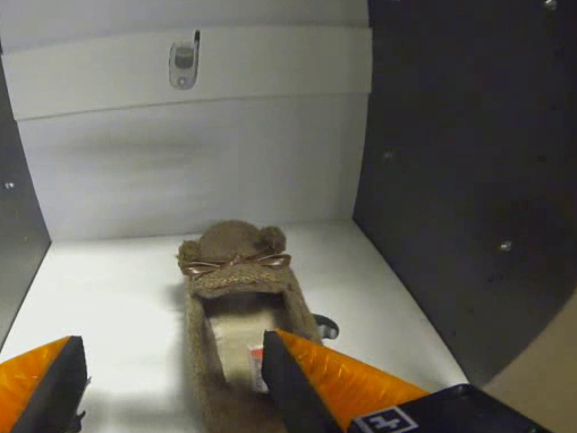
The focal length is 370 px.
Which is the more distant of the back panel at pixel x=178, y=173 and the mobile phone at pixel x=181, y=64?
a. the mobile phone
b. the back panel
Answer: b
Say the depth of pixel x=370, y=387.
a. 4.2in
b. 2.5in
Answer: a
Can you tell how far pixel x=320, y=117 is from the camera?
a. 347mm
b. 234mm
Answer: a
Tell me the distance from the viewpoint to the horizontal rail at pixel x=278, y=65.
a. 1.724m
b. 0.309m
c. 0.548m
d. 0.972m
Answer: b
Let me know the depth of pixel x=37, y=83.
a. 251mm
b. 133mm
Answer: a
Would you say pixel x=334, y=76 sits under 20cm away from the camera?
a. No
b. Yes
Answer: a
